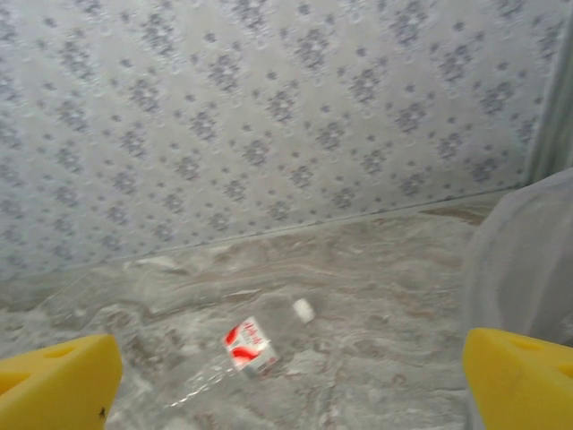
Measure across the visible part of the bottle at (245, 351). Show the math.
True size: about 22.7 cm
Opposite edges: (177, 407), (307, 301)
Size in the image = sqrt((307 - 177)^2 + (407 - 301)^2) = 168 px
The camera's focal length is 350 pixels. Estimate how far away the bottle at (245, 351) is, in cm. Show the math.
Depth = focal length * true size / size in the image = 350 * 22.7 / 168 = 47.3 cm
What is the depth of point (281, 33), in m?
0.416
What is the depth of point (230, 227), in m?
0.658
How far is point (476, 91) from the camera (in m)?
0.470
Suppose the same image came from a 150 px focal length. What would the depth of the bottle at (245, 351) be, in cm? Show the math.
Depth = focal length * true size / size in the image = 150 * 22.7 / 168 = 20.3 cm
